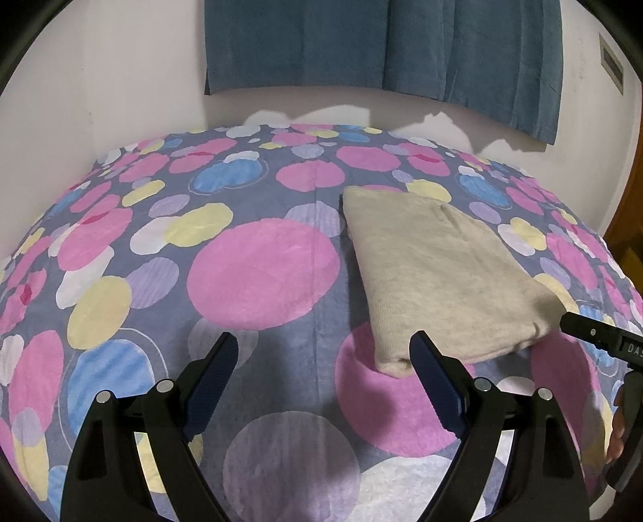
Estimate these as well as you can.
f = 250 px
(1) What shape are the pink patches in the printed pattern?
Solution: Round or oval
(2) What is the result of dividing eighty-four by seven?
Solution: Eighty-four divided by seven equals twelve.
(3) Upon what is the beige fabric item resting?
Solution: On the patterned bedspread
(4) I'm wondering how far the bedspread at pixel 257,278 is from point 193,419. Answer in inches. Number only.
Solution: 6.3
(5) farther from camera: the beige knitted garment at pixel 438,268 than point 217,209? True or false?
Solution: false
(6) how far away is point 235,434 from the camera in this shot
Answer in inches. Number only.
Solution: 4.6
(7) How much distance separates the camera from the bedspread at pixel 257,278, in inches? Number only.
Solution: 8.5
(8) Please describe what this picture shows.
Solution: A folded beige cloth item lies on a bed covered with a colourful spotted bedspread, beneath a blue curtain, with black gripper jaws in the foreground.
